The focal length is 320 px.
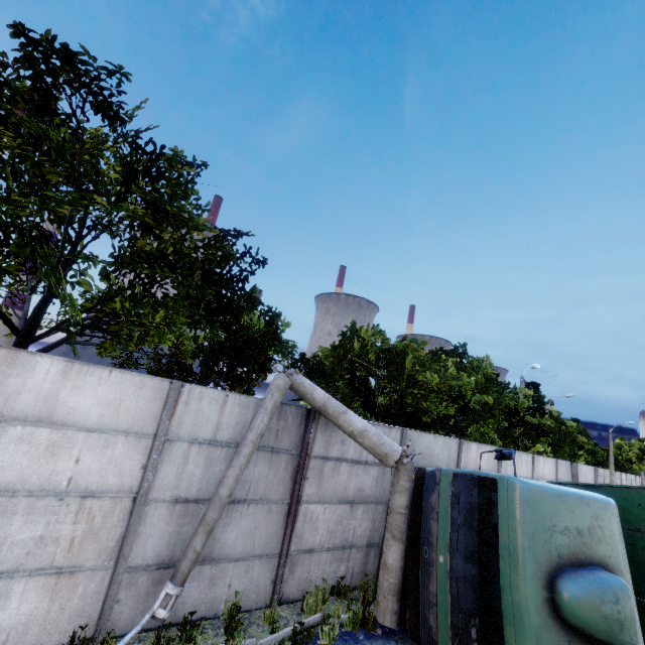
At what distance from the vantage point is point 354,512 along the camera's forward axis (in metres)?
7.45

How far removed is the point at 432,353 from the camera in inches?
917

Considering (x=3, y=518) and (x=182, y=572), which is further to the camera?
(x=182, y=572)

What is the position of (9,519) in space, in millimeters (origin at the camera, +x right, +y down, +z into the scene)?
(-4116, 2592, 4242)

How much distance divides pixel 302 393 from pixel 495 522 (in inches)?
167

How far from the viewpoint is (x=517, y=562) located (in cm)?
457

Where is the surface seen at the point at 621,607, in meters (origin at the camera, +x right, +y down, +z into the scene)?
(3.86, 3.68, 4.17)

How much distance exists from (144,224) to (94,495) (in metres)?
5.61

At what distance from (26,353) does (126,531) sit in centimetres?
304

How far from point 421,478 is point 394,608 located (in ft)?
7.58

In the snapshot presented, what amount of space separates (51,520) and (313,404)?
4.36 meters

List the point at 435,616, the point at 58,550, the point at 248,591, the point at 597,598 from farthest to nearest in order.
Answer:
the point at 248,591 → the point at 435,616 → the point at 58,550 → the point at 597,598

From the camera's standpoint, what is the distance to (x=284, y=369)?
6.68 m

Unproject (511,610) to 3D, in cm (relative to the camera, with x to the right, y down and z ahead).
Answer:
(259, 394, 442)

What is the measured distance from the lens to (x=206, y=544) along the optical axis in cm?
559

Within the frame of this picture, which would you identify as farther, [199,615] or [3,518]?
[199,615]

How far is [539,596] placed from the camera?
435 cm

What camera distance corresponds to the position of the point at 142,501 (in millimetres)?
5109

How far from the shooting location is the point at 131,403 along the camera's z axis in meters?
5.23

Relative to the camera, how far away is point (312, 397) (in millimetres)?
6715

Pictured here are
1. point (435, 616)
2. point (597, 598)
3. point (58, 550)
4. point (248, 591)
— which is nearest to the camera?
point (597, 598)

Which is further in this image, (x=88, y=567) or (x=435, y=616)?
(x=435, y=616)

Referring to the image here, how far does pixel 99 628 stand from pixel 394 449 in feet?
17.7
